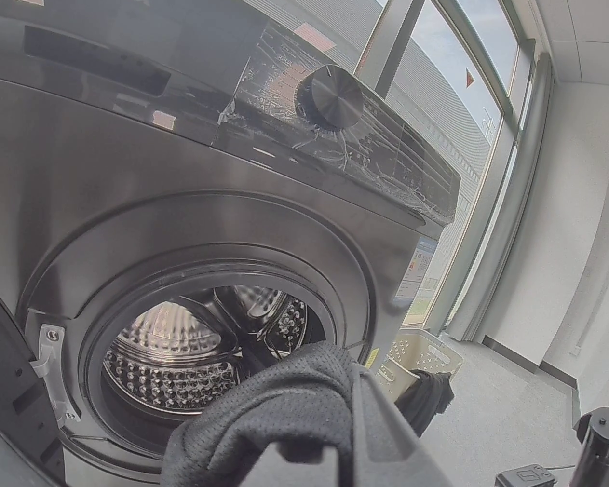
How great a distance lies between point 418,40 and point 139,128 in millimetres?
1377

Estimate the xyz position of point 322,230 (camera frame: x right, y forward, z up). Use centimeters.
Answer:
(1.9, 26.4, 1.4)

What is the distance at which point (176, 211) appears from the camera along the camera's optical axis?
191mm

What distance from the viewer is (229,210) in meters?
0.213

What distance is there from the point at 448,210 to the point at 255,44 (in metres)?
0.348

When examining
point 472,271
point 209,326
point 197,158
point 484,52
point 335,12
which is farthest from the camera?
point 472,271

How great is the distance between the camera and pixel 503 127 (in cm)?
152.7

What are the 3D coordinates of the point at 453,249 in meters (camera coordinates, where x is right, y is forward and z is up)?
(1.166, 1.751, -0.052)

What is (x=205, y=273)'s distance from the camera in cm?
21.8

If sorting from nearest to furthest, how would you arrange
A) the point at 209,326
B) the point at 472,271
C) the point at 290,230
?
1. the point at 290,230
2. the point at 209,326
3. the point at 472,271

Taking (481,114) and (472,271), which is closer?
(481,114)

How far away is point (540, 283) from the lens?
1.548 meters

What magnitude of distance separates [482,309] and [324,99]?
2299 mm

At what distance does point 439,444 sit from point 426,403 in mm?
395

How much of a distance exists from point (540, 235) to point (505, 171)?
66.6 cm

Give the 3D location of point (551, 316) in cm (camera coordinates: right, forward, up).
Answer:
(205.8, 145.1, -65.7)

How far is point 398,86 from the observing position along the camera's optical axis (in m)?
0.974

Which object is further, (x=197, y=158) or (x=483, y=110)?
(x=483, y=110)

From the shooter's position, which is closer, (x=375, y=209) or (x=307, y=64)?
(x=307, y=64)

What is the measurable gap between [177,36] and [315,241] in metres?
0.220

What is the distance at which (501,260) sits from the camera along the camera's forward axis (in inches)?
66.28

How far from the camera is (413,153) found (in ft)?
0.936

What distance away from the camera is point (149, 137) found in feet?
0.514
